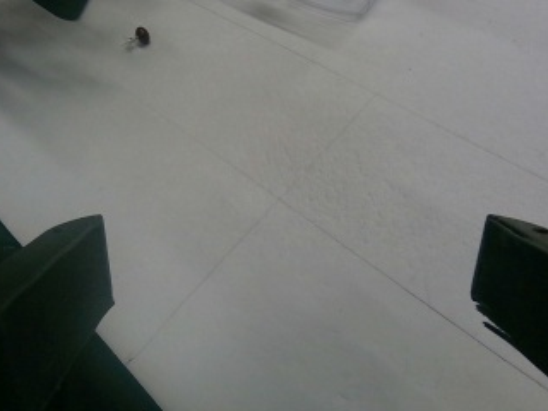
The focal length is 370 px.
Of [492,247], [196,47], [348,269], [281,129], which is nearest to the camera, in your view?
[492,247]

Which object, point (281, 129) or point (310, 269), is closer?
point (310, 269)

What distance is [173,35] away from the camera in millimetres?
264

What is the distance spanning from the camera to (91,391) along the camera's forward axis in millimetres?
159

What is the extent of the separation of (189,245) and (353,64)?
0.503 ft

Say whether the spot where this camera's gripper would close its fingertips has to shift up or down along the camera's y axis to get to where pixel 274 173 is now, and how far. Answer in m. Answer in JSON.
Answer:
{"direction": "up", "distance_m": 0.026}

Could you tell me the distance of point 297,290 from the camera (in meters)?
0.176

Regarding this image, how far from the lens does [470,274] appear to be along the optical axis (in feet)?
0.571

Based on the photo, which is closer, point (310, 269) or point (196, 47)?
point (310, 269)

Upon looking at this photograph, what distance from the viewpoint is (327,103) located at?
22.6 cm

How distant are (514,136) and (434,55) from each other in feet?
0.233

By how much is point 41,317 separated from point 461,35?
276 mm

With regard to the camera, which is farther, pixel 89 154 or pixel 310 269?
pixel 89 154

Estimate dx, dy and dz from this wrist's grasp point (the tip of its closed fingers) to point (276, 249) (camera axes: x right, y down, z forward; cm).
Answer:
(-0.2, 1.3, 7.3)

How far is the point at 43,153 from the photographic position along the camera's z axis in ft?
0.732

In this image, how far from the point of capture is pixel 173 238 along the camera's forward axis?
192mm

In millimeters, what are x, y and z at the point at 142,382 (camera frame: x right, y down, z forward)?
(-58, 79, 161)

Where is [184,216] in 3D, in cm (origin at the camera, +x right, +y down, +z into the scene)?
(-4.9, 0.6, 19.8)

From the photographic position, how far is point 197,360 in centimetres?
16.4

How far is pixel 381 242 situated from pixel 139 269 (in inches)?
4.78

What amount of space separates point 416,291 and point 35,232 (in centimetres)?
20.0

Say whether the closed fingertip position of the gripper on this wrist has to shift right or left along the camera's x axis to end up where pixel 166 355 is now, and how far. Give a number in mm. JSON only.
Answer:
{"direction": "left", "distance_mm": 52}

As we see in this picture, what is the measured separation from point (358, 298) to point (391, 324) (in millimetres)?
17

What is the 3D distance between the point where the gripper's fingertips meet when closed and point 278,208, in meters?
0.084

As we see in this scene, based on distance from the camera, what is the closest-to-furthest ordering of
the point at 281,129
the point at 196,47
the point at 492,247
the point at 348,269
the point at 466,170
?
the point at 492,247 < the point at 348,269 < the point at 466,170 < the point at 281,129 < the point at 196,47

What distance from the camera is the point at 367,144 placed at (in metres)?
0.211

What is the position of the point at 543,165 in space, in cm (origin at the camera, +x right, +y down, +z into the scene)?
(13.9, -2.1, 19.8)
